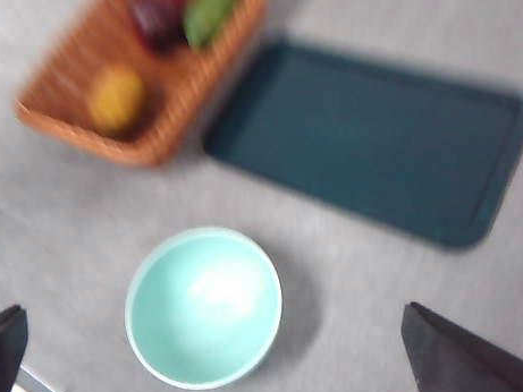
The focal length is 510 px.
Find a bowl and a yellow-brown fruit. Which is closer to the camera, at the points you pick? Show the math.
Bowl: pixel (202, 307), depth ~ 42.7 cm
Yellow-brown fruit: pixel (118, 98), depth ~ 50.8 cm
Depths: 42.7 < 50.8
Closer: bowl
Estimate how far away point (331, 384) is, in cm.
37.9
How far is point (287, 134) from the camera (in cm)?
49.2
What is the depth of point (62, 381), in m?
0.43
